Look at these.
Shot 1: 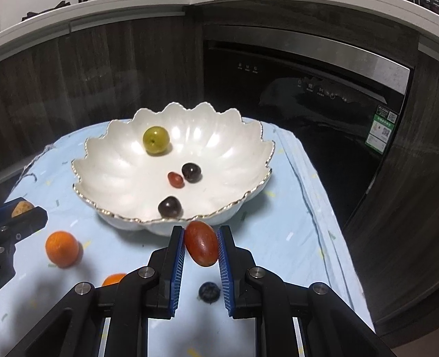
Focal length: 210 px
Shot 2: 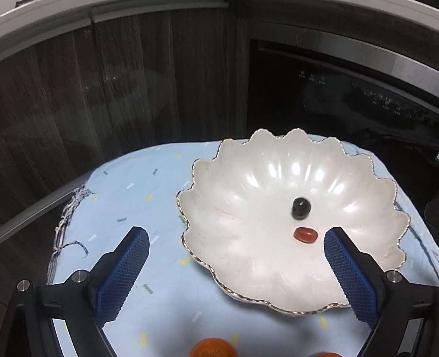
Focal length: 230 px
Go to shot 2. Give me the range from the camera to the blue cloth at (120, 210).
12.9 inches
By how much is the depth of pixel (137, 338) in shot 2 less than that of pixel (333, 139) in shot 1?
8.7 inches
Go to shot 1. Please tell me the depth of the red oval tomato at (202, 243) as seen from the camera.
4.2 inches
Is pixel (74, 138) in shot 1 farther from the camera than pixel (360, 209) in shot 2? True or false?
true
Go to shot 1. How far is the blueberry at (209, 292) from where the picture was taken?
7.2 inches
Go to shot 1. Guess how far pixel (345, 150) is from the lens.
15.6 inches
